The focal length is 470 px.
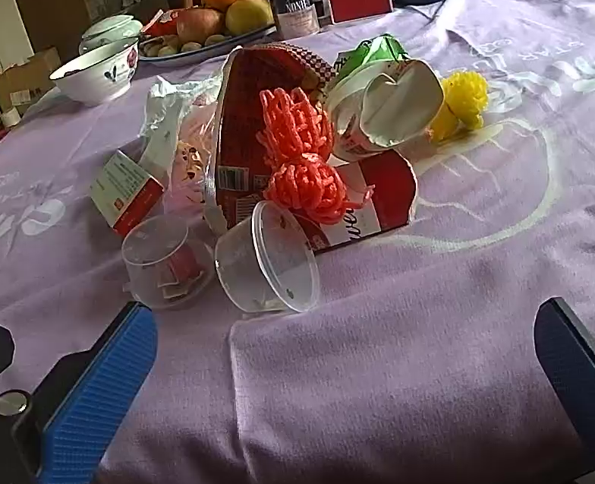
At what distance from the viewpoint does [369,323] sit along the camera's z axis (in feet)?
0.662

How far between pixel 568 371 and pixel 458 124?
0.259 meters

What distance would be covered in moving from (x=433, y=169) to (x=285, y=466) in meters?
0.212

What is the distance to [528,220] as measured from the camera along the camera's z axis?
23.8 centimetres

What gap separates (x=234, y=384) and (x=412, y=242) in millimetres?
123

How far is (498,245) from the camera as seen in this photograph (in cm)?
22.0

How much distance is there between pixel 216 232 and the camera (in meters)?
0.268

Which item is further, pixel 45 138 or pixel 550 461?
pixel 45 138

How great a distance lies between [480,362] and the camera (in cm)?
17.1

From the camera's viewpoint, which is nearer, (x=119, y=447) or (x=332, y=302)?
(x=119, y=447)

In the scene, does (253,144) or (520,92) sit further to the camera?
(520,92)

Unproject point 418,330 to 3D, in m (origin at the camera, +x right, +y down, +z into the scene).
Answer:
(0.051, 0.038, 0.193)

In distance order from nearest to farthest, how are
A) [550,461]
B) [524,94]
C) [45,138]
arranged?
[550,461] < [524,94] < [45,138]

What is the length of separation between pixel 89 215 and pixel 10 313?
0.118 metres

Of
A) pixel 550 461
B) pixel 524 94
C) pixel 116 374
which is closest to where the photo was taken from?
pixel 116 374

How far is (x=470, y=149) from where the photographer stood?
0.304 meters

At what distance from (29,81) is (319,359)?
8.303 ft

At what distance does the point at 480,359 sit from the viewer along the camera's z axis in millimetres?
173

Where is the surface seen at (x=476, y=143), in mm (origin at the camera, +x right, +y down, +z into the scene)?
(126, -67, 307)

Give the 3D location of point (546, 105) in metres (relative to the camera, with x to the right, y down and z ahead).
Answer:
(0.199, -0.105, 0.323)

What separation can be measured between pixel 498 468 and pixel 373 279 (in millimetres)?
115

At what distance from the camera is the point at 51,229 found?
367 mm

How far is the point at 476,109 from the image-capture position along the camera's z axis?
29.9 cm
